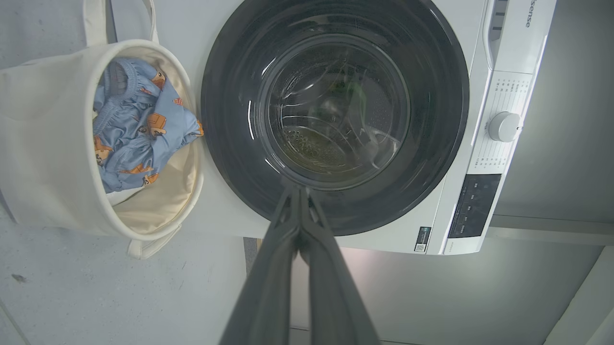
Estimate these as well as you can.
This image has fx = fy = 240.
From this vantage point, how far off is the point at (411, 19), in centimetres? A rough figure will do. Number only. 38
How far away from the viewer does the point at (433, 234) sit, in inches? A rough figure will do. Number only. 21
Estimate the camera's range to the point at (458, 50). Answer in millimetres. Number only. 379
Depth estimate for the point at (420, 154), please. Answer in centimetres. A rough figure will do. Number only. 44
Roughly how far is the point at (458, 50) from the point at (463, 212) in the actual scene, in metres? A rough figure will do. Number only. 0.35
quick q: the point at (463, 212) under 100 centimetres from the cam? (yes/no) Yes
